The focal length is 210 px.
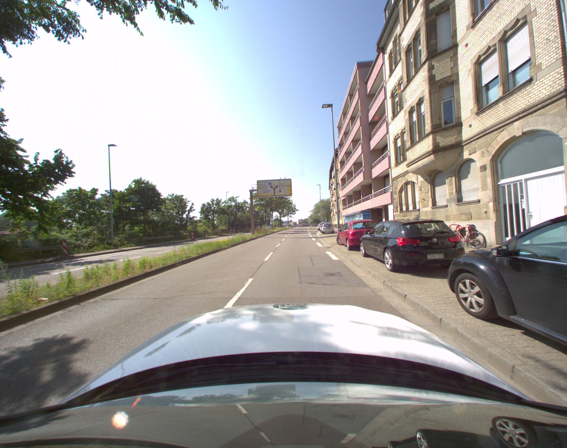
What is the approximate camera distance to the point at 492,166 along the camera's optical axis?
7.93 m

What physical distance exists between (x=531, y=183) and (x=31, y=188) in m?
25.8

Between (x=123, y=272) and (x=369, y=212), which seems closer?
(x=123, y=272)

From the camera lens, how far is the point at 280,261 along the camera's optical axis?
347 inches

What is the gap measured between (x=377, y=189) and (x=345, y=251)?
1305 cm

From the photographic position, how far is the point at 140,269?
712cm

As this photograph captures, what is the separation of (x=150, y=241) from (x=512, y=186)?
3119 cm

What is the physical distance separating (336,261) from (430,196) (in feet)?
23.8

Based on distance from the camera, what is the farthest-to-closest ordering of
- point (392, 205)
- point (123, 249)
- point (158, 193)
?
point (158, 193)
point (123, 249)
point (392, 205)

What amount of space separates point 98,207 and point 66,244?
504 inches

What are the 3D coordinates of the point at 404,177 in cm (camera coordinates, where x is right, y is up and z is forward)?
(793, 298, 1435)

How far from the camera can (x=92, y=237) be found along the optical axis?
19810 mm

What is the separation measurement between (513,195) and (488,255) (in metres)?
7.32

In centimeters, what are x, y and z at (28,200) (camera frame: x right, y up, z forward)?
(-2003, 170, 1643)

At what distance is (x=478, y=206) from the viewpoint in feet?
28.1

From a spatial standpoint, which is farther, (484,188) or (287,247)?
(287,247)

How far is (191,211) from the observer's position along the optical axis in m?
39.2

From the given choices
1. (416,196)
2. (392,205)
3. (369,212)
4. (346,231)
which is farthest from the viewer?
(369,212)

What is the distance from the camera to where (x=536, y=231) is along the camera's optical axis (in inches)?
94.1

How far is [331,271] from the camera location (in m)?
6.86

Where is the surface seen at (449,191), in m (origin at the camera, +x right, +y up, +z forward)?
(7.76, 1.47, 10.16)

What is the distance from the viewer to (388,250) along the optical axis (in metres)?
5.98

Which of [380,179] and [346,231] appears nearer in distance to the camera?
[346,231]
